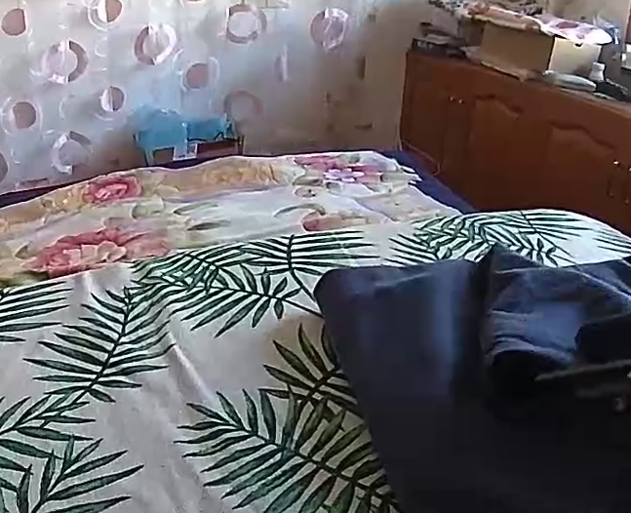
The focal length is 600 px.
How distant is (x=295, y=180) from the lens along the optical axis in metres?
1.370

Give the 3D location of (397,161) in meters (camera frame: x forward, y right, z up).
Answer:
(1.544, 0.205, 0.250)

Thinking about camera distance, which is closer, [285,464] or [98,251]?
[285,464]

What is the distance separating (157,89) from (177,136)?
20.4cm

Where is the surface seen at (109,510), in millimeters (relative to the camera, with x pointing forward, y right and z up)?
(189, -75, -84)

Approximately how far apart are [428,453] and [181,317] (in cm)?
15.5

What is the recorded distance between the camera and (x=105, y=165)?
1.937m

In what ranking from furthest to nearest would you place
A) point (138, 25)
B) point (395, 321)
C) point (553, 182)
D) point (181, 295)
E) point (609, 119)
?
point (138, 25) → point (553, 182) → point (609, 119) → point (181, 295) → point (395, 321)

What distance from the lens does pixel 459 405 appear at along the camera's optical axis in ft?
0.744

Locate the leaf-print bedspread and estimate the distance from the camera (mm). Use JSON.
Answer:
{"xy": [78, 426], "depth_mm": 228}

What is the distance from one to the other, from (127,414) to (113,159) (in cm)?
185.3

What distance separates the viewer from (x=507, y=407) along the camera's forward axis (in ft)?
0.734

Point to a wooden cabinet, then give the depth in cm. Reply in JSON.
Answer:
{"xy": [614, 163], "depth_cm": 137.8}

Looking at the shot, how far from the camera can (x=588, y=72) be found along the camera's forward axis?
1621mm

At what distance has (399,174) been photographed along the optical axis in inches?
56.73

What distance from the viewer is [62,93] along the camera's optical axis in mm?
1788

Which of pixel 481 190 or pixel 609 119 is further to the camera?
pixel 481 190

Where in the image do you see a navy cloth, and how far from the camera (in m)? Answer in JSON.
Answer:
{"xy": [449, 426], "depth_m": 0.217}

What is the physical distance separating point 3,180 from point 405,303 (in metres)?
1.890

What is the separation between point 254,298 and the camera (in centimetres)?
32.6
